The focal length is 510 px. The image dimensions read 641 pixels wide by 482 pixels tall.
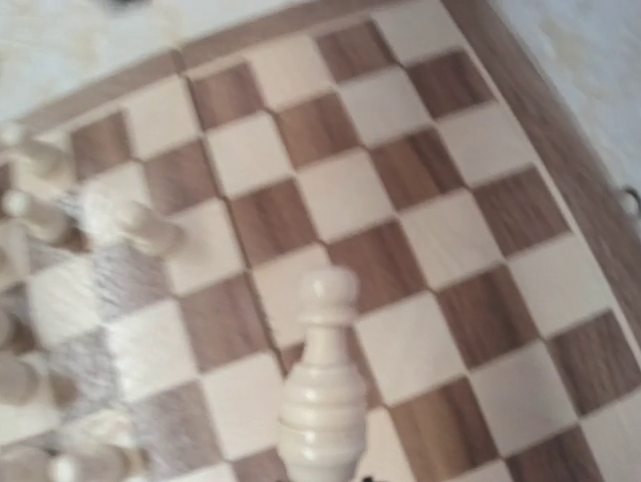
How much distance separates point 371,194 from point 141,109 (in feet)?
0.351

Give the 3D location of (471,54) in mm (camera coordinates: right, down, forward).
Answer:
(66, -80, 209)

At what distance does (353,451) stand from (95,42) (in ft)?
0.875

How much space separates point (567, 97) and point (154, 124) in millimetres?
191

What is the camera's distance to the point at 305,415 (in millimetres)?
84

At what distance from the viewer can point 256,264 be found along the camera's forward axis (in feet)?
0.609

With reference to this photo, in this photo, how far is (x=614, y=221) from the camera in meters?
0.181

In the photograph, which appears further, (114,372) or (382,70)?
(382,70)

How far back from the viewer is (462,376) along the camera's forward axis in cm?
16.7

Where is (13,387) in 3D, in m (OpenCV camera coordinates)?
(-0.114, 0.054, 0.169)

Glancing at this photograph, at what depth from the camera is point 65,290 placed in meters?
0.189

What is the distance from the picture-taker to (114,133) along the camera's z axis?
210mm

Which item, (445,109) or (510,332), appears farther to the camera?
(445,109)

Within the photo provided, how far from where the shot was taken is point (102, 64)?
257 mm

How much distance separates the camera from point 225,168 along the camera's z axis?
0.200 meters

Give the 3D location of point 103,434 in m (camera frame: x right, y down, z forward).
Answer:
(-0.078, 0.070, 0.170)

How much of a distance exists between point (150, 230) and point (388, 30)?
0.437 ft

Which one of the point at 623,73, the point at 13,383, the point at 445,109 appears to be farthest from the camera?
the point at 623,73

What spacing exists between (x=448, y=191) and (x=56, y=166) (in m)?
0.164

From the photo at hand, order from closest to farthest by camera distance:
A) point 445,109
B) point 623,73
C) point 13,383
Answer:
point 13,383, point 445,109, point 623,73

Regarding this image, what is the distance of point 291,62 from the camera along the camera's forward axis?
21.4 cm

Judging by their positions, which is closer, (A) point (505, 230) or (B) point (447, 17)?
(A) point (505, 230)

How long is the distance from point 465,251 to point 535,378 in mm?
51
